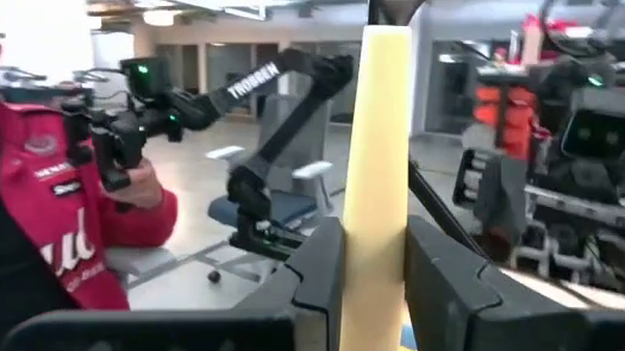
Operator: The red jacket at pixel (54, 207) nearer to the lens than the cream-handled utensil at pixel (379, 129)? Format: JSON
Robot: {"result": false}
Operator: Need depth of pixel (369, 137) from the camera. Measure in millimeters. Format: JSON
Robot: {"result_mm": 99}
Operator: Tell me the distance from the viewpoint to pixel (177, 245). Measure in millimeters. Format: JSON
Robot: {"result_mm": 2671}
